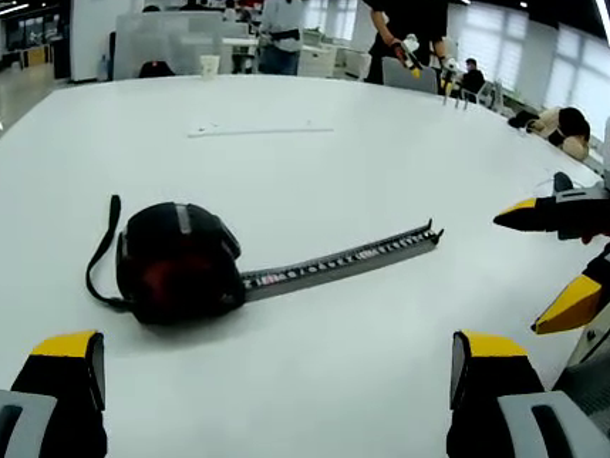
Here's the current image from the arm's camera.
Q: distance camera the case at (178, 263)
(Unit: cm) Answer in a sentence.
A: In camera coordinates, the case at (178, 263) has a depth of 16.7 centimeters.
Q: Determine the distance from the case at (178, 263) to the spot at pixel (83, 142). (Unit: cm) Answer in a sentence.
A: The distance from the case at (178, 263) to the spot at pixel (83, 142) is 44.5 centimeters.
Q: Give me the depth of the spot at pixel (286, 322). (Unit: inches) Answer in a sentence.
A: The distance between the lens and the spot at pixel (286, 322) is 9.2 inches.
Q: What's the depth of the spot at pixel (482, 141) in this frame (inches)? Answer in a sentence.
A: In this image, the depth of the spot at pixel (482, 141) is roughly 32.5 inches.
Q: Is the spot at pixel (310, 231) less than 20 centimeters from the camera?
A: no
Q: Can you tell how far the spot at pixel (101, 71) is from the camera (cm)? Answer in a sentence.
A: The spot at pixel (101, 71) lies at roughly 362.2 centimeters from the camera.
